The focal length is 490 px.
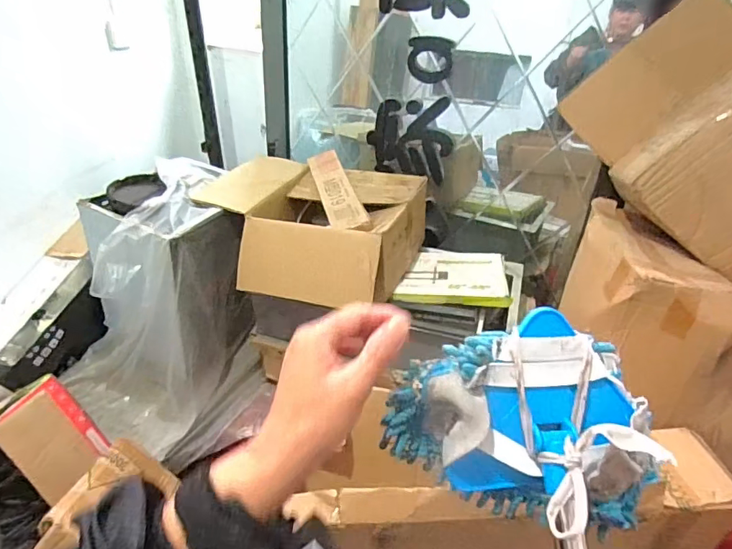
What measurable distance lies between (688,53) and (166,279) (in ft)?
4.66

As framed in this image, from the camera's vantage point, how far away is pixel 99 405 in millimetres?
1315

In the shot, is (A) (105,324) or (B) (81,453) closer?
(B) (81,453)

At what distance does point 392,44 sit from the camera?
1.42m

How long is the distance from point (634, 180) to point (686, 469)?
1.929 feet

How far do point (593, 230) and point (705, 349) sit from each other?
32.7cm

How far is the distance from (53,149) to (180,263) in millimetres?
587

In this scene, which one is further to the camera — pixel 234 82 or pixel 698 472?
pixel 234 82

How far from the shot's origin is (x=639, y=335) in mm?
927

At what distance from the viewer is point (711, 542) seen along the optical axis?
703 mm

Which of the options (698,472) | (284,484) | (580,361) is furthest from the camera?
(698,472)

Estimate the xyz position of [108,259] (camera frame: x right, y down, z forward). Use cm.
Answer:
(-61.1, -3.5, 115.7)

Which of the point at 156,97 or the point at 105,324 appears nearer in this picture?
the point at 105,324

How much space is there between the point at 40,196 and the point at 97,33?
51.4cm

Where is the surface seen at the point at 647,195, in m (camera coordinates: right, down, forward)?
(0.582, -0.164, 1.006)

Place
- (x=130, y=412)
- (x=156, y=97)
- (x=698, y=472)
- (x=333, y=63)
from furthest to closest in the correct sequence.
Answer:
(x=333, y=63), (x=156, y=97), (x=130, y=412), (x=698, y=472)

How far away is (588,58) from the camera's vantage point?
241.7 centimetres

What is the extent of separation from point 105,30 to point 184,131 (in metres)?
0.46

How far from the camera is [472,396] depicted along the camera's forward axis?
0.30 metres

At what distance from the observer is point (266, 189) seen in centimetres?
136.3

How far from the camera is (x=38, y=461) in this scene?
1031 millimetres

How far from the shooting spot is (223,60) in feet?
5.53

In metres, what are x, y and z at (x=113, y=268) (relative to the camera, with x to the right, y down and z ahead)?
(-0.602, -0.014, 1.161)
